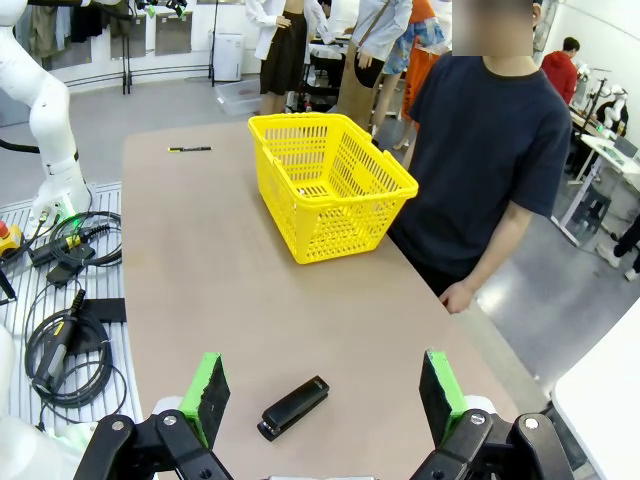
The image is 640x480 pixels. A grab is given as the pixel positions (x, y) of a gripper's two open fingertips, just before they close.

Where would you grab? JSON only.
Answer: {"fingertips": [[280, 392], [307, 429]]}

